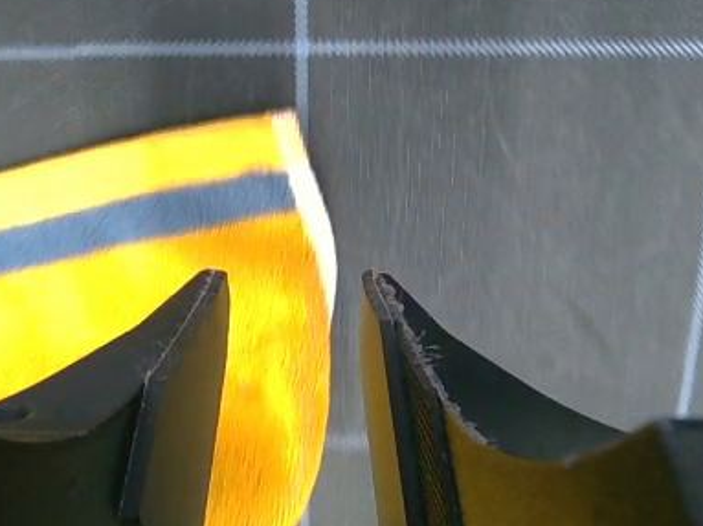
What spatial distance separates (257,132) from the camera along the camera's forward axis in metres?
0.173

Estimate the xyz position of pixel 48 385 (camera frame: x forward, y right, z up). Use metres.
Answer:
(0.083, -0.035, -0.014)

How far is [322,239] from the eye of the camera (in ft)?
0.601

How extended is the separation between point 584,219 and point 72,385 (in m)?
0.141

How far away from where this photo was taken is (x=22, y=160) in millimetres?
175

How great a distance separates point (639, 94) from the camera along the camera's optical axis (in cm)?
17.6

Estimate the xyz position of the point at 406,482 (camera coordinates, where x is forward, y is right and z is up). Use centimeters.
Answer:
(9.2, 0.7, -2.7)

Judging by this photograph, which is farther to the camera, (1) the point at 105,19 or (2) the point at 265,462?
(2) the point at 265,462

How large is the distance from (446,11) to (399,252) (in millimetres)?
61

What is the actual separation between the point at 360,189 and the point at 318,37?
3.9cm

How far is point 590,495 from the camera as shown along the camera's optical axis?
4.5cm

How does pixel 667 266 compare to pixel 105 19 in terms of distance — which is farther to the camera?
pixel 667 266

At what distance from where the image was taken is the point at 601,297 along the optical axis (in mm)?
194

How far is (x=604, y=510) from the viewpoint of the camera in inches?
1.69

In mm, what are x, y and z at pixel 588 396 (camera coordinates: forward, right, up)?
(204, 64, -36)

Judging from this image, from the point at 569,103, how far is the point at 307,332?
8.7 centimetres

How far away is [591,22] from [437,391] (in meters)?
0.119

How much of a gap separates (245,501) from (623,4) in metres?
0.156

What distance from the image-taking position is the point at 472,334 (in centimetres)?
19.6

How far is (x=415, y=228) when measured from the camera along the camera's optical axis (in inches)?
7.29
